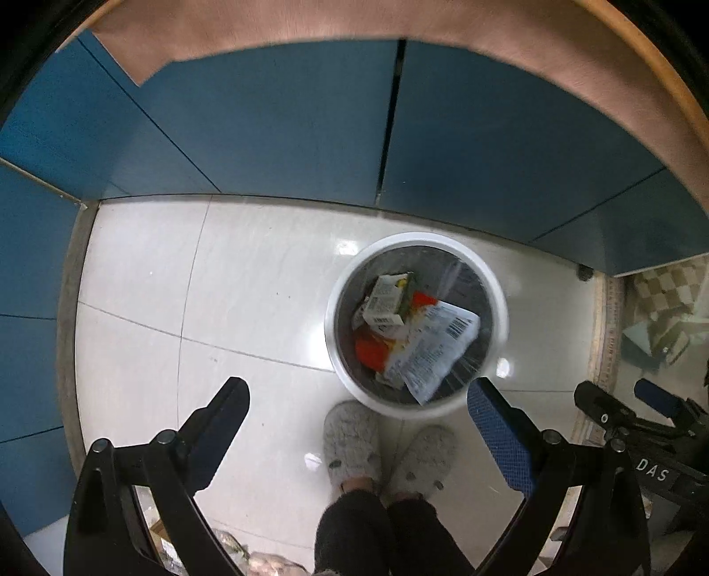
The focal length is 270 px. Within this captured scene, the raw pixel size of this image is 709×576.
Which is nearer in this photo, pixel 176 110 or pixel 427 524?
pixel 176 110

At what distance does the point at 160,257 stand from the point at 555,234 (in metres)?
1.01

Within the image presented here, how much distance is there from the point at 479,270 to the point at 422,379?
0.605 feet

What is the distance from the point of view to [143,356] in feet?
2.02

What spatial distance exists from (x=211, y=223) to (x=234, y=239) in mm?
95

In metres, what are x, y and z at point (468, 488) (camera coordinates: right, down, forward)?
(0.312, 0.542, 0.611)

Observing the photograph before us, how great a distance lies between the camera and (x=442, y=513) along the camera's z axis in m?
0.60

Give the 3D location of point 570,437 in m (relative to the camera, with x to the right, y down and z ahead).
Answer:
(0.704, 0.460, 0.634)

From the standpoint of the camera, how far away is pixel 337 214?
26.72 inches

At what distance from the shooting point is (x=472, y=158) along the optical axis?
30.2cm

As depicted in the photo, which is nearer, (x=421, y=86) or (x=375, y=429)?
(x=421, y=86)

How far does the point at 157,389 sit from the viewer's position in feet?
1.99

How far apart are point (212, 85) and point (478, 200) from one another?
42.6 cm

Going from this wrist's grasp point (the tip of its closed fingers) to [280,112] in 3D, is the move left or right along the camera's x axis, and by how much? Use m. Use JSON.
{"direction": "left", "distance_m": 0.095}

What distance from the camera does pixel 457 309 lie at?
0.44 metres

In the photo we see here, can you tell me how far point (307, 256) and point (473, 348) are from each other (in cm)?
43.8

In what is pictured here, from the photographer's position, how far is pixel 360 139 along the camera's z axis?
1.022 ft

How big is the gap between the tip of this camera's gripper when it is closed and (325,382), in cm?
53.0

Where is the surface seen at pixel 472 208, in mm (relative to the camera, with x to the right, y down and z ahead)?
(202, -165, 448)

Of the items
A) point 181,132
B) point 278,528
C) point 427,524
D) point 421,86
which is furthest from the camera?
point 278,528

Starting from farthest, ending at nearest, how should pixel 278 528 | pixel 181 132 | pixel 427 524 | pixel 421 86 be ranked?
pixel 278 528 > pixel 427 524 > pixel 181 132 > pixel 421 86

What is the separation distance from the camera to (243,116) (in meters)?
0.27

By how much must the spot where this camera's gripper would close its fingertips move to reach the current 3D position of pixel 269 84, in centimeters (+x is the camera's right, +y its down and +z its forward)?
(-9.6, -26.2, 8.3)

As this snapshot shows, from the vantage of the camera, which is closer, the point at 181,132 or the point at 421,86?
the point at 421,86

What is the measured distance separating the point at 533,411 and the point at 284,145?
34.60 inches

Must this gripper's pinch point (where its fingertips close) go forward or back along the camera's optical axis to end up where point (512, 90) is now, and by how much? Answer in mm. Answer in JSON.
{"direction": "forward", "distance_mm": 39}

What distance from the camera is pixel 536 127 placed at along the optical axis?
0.20m
